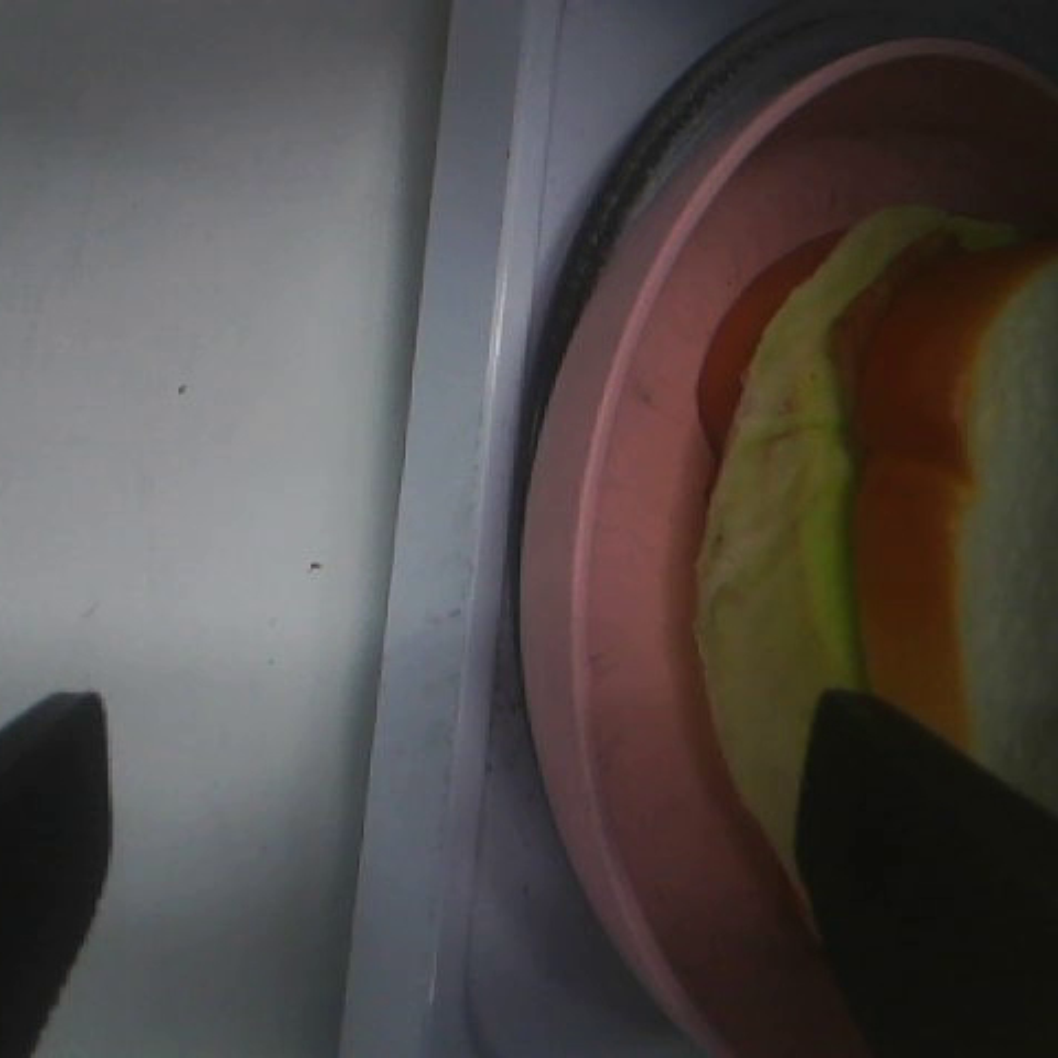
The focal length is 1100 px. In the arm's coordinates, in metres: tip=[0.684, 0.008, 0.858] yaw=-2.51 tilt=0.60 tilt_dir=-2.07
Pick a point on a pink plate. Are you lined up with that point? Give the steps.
Pink plate: pixel (933, 122)
Where the gripper would land if lowered straight down: (145, 586)
Error right in the picture ≈ 0.143 m
Error up in the picture ≈ 0.092 m
Picture right, in the arm's axes = (cos(yaw), sin(yaw)) = (cos(-2.51), sin(-2.51)) = (-0.807, -0.590)
Picture up, in the arm's axes = (-sin(yaw), cos(yaw)) = (0.590, -0.807)
Move = error right · picture right + error up · picture up = 0.143 · (-0.807, -0.590) + 0.092 · (0.590, -0.807) = (-0.061, -0.159) m
New position = tip + move = (0.684, 0.008) + (-0.061, -0.159) = (0.623, -0.151) m
Distance to move = √((-0.061)² + (-0.159)²) = 0.170 m
Lined up (within 0.02 m)? 0.170 ≥ 0.02, so no
